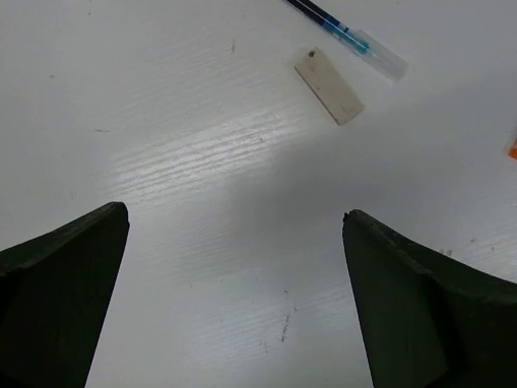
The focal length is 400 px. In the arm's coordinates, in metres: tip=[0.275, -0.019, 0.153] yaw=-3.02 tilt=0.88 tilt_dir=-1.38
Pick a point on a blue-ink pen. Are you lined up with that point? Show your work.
Blue-ink pen: pixel (376, 55)
Spot straight below the gripper: (258, 192)
Offset right in the image ~ 0.084 m
Offset up in the image ~ 0.099 m
Image right, in the arm's axes = (cos(yaw), sin(yaw)) = (cos(-3.02), sin(-3.02)) = (-0.993, -0.121)
Image up, in the arm's axes = (-sin(yaw), cos(yaw)) = (0.121, -0.993)
Move = offset right * image right + offset up * image up = 0.084 * (-0.993, -0.121) + 0.099 * (0.121, -0.993) = (-0.071, -0.108) m
Goal = tip + move = (0.275, -0.019) + (-0.071, -0.108) = (0.204, -0.127) m
Length of the move = sqrt((-0.071)**2 + (-0.108)**2) = 0.129 m
Lined up (within 0.02 m)? 0.129 >= 0.02, so no
